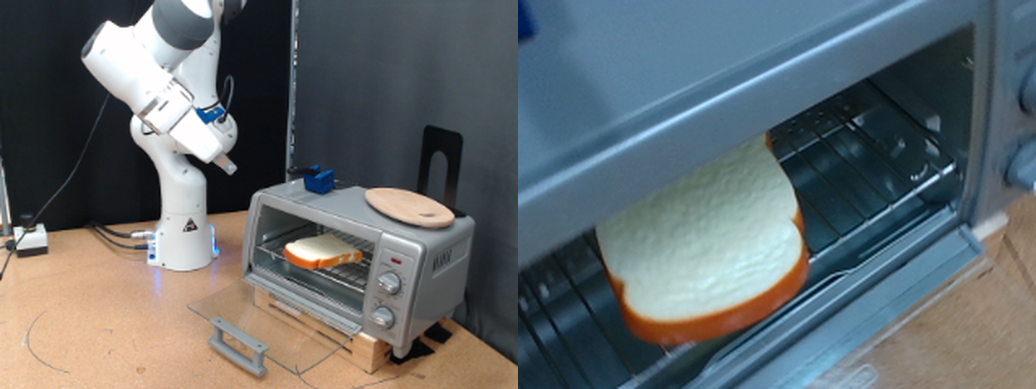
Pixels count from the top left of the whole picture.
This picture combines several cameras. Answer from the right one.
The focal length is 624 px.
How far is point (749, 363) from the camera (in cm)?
35.7
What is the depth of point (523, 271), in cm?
36.7
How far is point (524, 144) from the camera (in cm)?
22.7
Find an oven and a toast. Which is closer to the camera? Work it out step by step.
Oven: at (666, 83), depth: about 24.4 cm
Toast: at (707, 251), depth: about 30.9 cm
Depths: 24.4 < 30.9
Closer to the camera: oven
